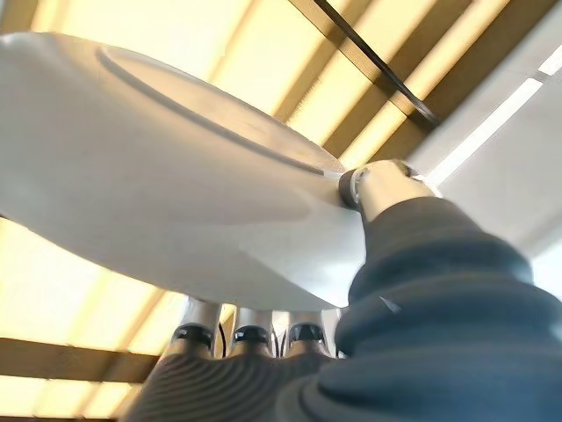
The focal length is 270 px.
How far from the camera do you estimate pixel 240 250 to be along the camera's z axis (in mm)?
75

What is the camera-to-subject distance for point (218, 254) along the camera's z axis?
73 millimetres

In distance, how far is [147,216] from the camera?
0.224 ft

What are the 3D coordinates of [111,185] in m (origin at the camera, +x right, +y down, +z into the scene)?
(-0.040, -0.007, 0.067)

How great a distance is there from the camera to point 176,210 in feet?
0.228

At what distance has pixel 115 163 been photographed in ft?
0.220

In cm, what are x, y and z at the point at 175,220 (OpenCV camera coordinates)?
(-2.6, 0.2, 7.0)

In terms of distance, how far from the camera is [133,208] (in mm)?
68

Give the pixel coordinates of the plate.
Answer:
[158, 167]

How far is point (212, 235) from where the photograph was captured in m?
0.072

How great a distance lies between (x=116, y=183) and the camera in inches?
2.63
